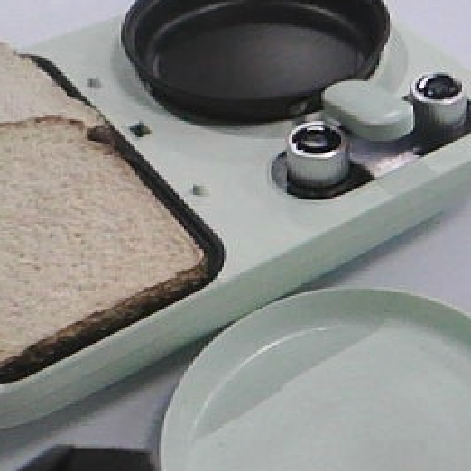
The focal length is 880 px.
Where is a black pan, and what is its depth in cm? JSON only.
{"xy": [235, 38], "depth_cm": 58.3}
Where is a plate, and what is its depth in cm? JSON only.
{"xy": [350, 435], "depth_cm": 43.1}
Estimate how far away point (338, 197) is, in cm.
46.6
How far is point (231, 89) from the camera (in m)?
0.542
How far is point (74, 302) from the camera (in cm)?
40.2
